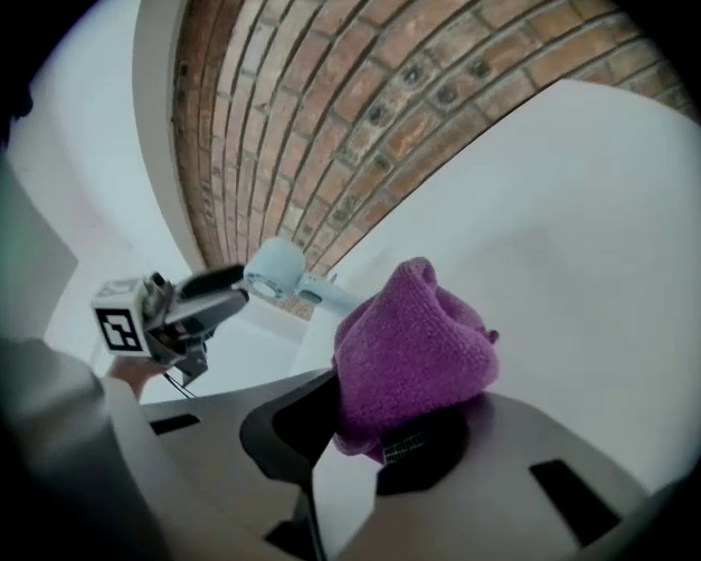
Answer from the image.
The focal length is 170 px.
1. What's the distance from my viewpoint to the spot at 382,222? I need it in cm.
41.1
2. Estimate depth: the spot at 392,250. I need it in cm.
31.2
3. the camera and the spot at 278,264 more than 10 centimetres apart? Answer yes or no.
yes
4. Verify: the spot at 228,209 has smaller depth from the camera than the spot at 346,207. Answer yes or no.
no
